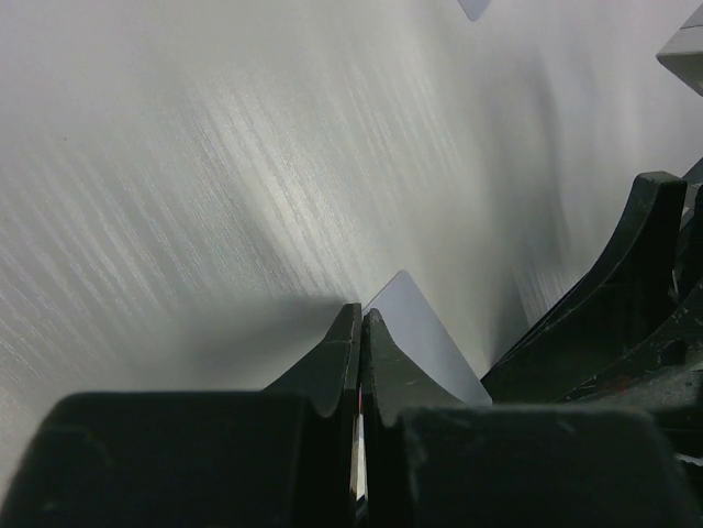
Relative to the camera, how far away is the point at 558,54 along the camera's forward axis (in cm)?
19.6

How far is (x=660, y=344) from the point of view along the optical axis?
136 mm

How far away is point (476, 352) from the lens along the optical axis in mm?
190

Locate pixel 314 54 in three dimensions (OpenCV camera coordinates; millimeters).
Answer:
(-13, -66, 135)

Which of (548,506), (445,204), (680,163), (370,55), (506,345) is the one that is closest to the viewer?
(548,506)

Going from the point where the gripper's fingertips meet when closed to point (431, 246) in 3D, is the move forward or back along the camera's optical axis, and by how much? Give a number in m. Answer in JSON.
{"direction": "forward", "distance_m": 0.020}

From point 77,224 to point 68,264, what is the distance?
10 millimetres

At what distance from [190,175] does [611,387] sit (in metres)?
0.150

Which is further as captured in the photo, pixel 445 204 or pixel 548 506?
pixel 445 204

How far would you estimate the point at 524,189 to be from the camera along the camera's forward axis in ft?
0.638

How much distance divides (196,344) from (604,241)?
21.6 centimetres

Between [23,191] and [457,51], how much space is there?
149 mm

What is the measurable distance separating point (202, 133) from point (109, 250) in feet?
0.132

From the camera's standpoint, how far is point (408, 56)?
0.153 m

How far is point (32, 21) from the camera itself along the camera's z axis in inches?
3.86

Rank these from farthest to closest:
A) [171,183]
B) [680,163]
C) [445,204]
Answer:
1. [680,163]
2. [445,204]
3. [171,183]

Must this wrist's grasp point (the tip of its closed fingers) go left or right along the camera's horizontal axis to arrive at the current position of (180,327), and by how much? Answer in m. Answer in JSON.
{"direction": "left", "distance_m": 0.052}

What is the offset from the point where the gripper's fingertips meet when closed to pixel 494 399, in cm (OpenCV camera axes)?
(6.2, 4.3, 4.7)

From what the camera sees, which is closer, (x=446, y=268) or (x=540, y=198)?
(x=446, y=268)

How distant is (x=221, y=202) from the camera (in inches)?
4.93

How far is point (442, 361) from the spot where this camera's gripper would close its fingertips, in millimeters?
51

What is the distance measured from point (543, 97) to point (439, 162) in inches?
2.74

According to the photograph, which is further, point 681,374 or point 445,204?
point 445,204

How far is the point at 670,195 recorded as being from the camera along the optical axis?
0.161 metres

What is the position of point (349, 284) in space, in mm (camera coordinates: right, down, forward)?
(-3, 7, 152)

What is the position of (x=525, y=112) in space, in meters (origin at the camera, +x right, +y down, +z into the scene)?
(0.075, -0.067, 0.189)

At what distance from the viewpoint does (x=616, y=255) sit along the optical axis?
0.574ft
